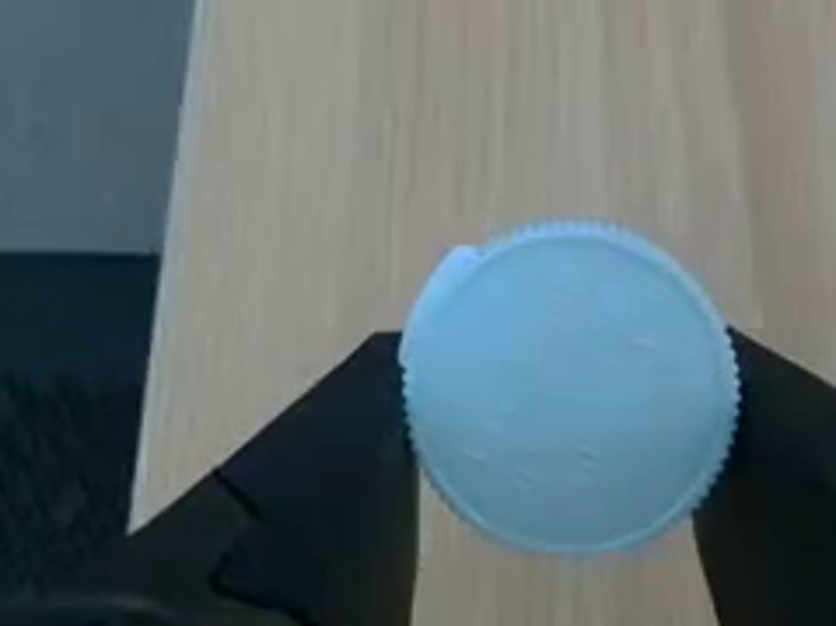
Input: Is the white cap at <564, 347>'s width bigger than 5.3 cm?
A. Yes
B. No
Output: B.
